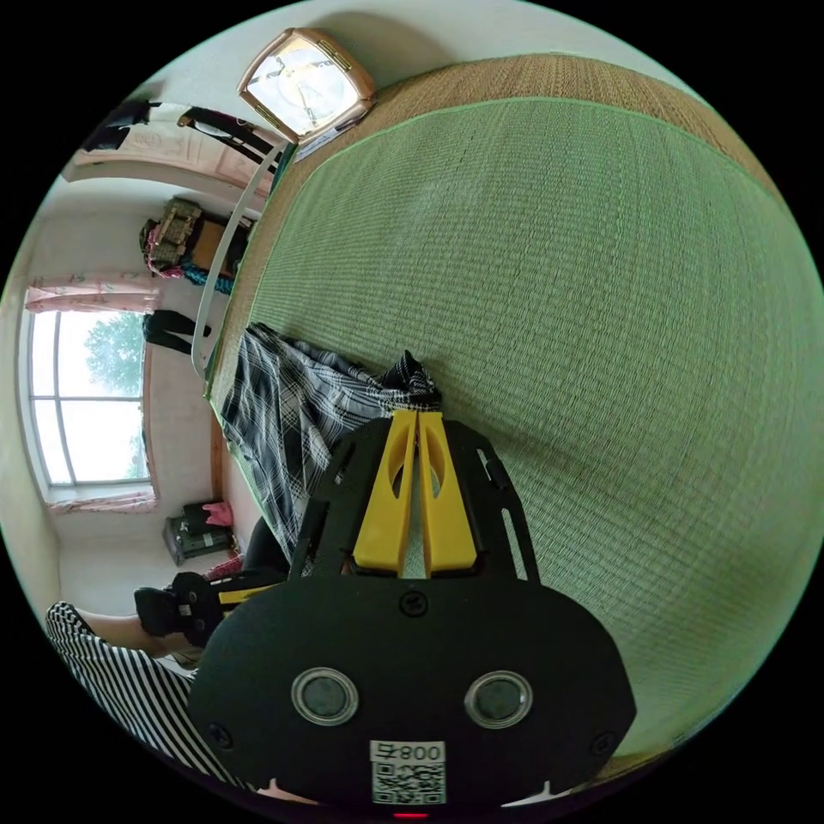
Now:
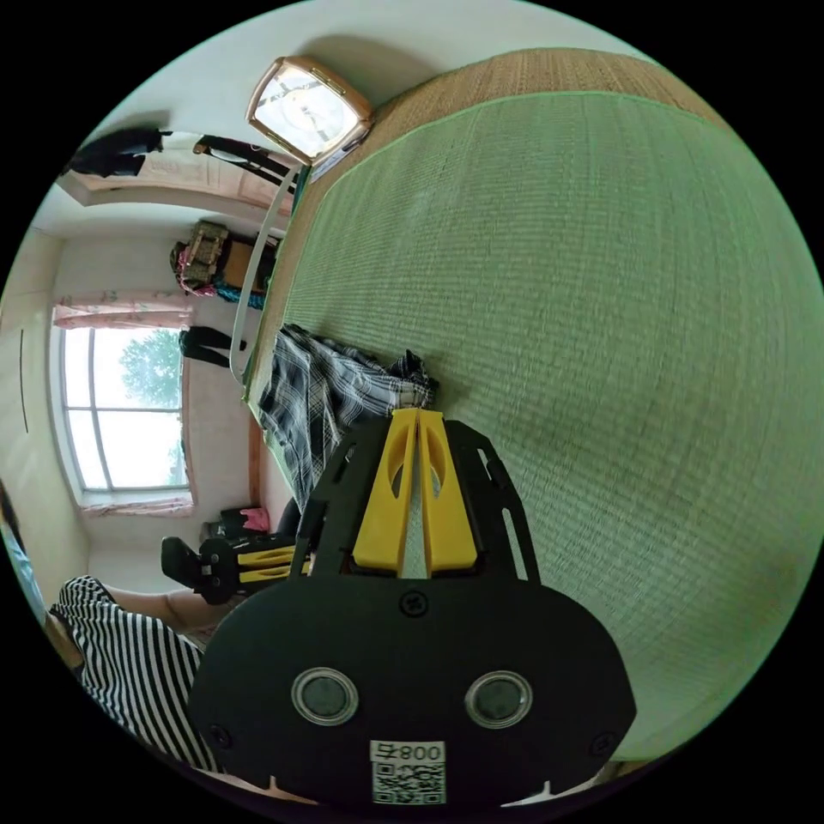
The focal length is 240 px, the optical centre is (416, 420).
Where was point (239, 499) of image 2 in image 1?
[201, 492]
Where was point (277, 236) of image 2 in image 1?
[252, 217]
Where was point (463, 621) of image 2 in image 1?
on the gripper
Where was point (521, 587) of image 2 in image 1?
on the gripper
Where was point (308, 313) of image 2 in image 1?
[280, 310]
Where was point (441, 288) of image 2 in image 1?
[454, 308]
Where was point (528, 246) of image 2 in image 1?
[567, 277]
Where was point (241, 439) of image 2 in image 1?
[203, 430]
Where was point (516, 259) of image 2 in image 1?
[552, 290]
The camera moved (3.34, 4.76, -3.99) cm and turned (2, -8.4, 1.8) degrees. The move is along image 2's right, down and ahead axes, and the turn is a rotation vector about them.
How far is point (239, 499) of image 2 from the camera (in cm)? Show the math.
In image 1: (201, 492)
Lens distortion: too large to triangulate
Depth by eye ≈ 337.0 cm
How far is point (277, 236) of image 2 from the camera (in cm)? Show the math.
In image 1: (252, 217)
Lens distortion: too large to triangulate
Depth by eye ≈ 160.4 cm
